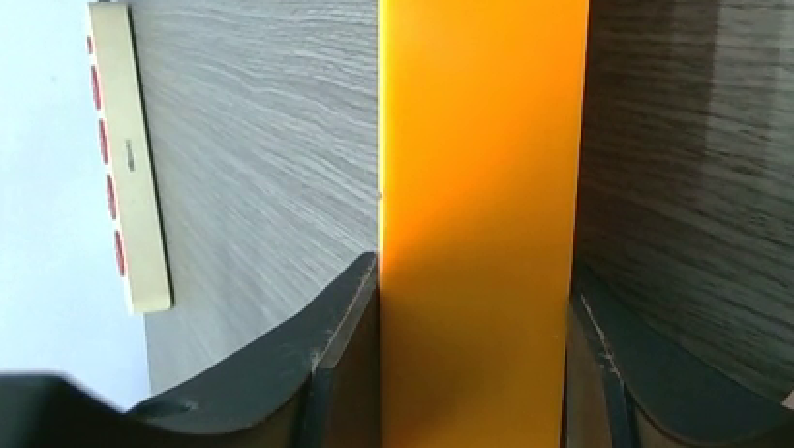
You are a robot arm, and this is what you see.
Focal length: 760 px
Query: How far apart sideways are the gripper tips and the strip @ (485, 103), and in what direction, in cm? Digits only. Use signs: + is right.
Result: 0.2
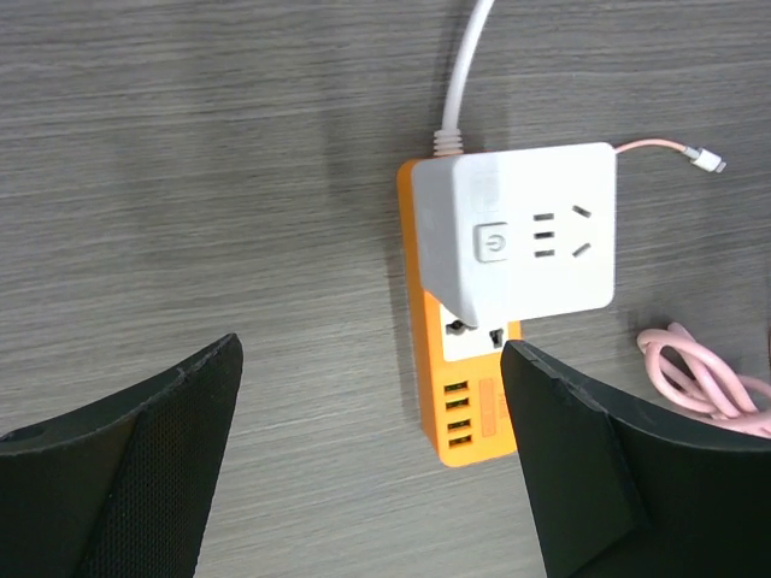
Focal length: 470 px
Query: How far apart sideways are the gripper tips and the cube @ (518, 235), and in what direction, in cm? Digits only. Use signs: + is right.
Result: 4.8
